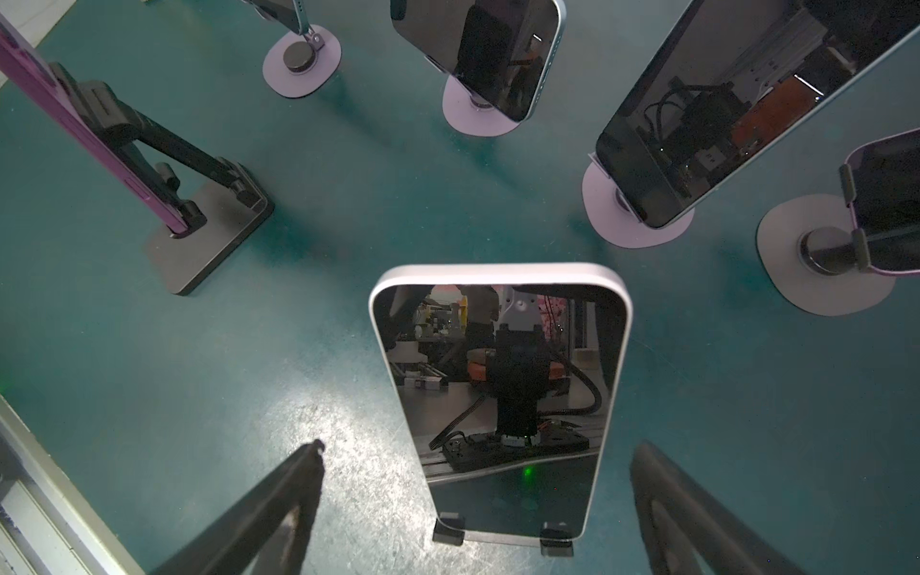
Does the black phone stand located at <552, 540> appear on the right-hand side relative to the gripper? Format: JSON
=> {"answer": true}
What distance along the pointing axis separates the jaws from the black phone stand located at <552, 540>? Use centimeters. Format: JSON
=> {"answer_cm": 2.5}
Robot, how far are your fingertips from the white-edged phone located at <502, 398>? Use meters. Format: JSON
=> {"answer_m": 0.021}
